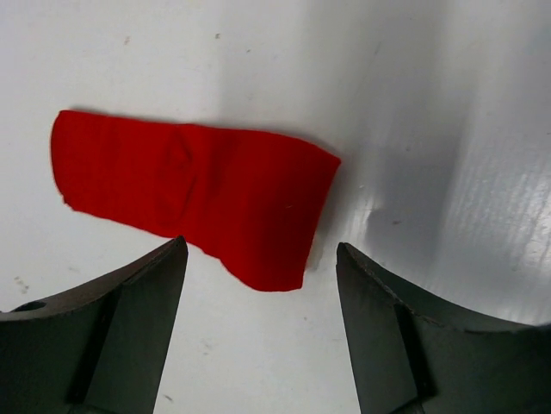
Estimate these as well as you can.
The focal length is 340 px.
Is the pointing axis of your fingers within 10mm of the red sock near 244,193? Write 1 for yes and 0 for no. 0
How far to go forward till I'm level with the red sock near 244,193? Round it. 0.05m
